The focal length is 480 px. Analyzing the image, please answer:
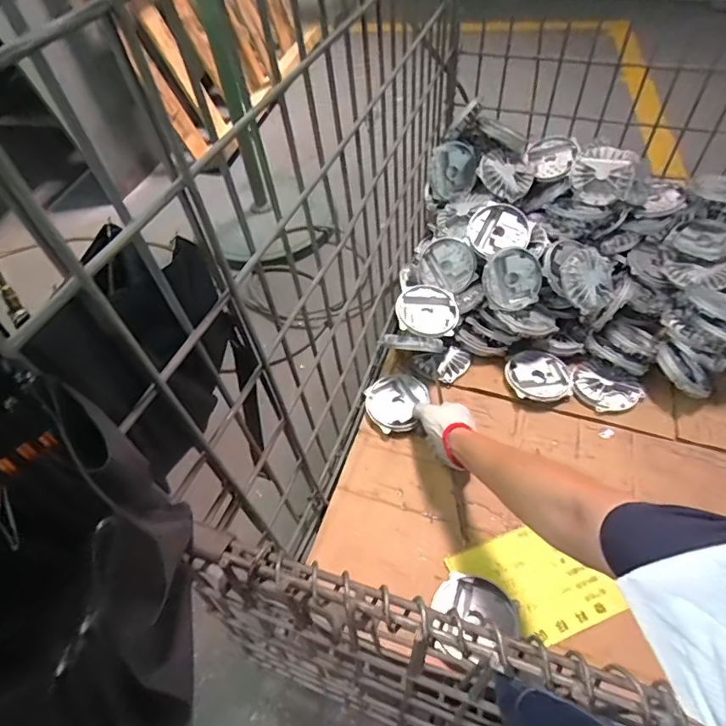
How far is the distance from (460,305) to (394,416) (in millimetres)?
238

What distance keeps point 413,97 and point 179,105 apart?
3.701 ft

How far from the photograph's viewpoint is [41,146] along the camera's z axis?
1.74m

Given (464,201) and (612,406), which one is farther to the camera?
(464,201)

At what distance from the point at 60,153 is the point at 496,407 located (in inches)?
72.25

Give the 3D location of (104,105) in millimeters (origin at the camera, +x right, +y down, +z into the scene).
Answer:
(-795, -792, 1474)

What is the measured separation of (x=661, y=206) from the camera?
0.92 metres

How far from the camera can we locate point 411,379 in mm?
836

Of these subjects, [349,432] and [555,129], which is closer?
[349,432]

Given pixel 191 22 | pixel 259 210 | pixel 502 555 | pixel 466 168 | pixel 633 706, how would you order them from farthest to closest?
1. pixel 191 22
2. pixel 259 210
3. pixel 466 168
4. pixel 502 555
5. pixel 633 706

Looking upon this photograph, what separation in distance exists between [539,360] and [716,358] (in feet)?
0.89

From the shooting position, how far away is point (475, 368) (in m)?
0.85

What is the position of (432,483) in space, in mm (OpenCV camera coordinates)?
(108, 188, 749)

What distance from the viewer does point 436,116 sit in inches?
37.58

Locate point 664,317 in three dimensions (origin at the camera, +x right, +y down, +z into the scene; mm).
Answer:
(528, -80, 839)

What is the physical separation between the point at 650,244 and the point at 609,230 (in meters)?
0.09

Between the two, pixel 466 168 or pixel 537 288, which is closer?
pixel 537 288

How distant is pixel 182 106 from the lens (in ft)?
5.27

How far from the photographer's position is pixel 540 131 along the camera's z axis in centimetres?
99.6

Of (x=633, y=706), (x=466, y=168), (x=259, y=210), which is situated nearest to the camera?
(x=633, y=706)

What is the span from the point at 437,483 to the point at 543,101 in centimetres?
78.1

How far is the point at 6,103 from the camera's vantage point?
171.1 centimetres

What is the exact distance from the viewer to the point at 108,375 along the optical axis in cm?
30.8
